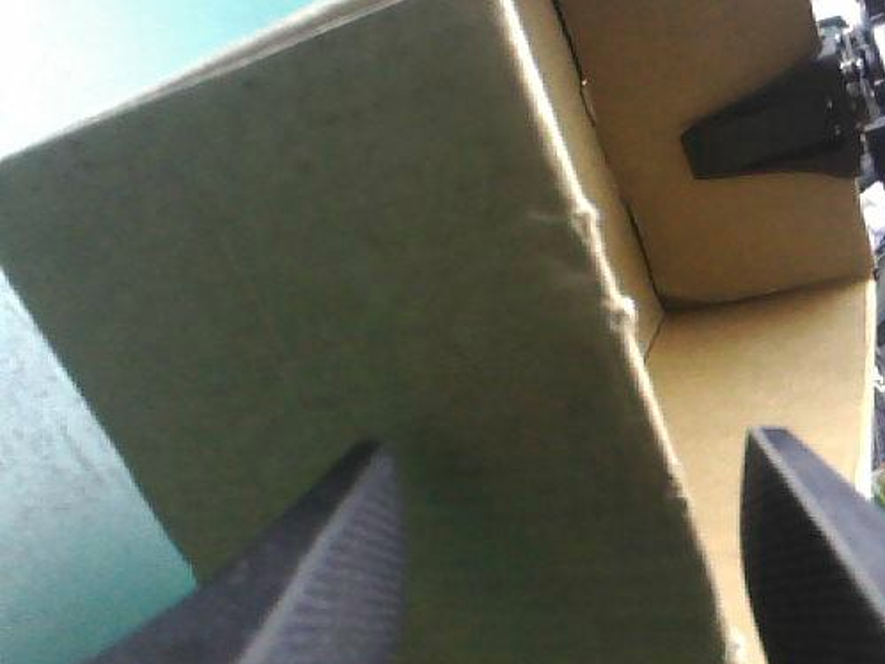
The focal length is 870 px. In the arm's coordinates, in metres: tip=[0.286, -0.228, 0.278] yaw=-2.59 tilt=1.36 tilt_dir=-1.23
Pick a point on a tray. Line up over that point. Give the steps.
Tray: pixel (408, 277)
Where the gripper would land: (572, 499)
Error right in the picture: about -0.034 m
Error up in the picture: about 0.016 m
Picture right, in the arm's axes = (cos(yaw), sin(yaw)) = (cos(-2.59), sin(-2.59)) = (-0.852, -0.524)
Picture up, in the arm's axes = (-sin(yaw), cos(yaw)) = (0.524, -0.852)
Move = error right * picture right + error up * picture up = -0.034 * (-0.852, -0.524) + 0.016 * (0.524, -0.852) = (0.037, 0.004) m
New position = tip + move = (0.286, -0.228) + (0.037, 0.004) = (0.323, -0.224) m
Distance to move = sqrt(0.037^2 + 0.004^2) = 0.037 m
Lined up before the move (within 0.02 m)? 0.037 >= 0.02, so no
